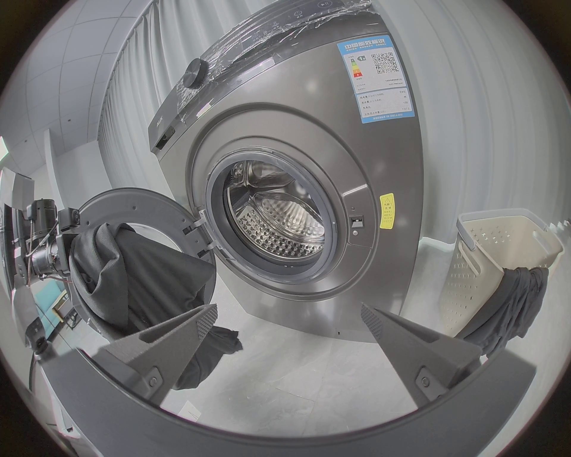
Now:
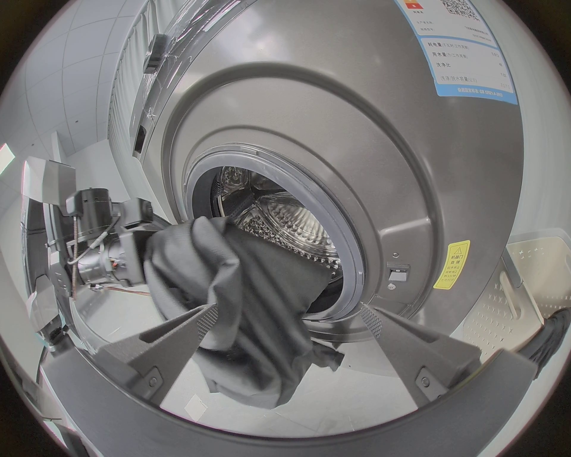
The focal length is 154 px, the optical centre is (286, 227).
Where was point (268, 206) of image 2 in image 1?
[261, 201]
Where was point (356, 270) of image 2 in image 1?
[331, 222]
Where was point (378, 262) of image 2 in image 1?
[344, 216]
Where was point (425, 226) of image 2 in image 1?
[365, 189]
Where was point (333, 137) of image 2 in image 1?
[313, 144]
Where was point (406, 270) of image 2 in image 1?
[361, 219]
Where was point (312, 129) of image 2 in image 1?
[303, 140]
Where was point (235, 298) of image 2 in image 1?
moved
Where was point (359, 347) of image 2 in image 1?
[344, 303]
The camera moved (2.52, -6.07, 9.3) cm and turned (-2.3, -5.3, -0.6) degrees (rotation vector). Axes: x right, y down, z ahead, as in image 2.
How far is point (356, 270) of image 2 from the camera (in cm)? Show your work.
Match in image 1: (331, 222)
Lens distortion: too large to triangulate
Estimated depth ≈ 14.6 cm
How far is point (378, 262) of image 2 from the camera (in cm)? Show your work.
Match in image 1: (344, 216)
Lens distortion: too large to triangulate
Estimated depth ≈ 13.4 cm
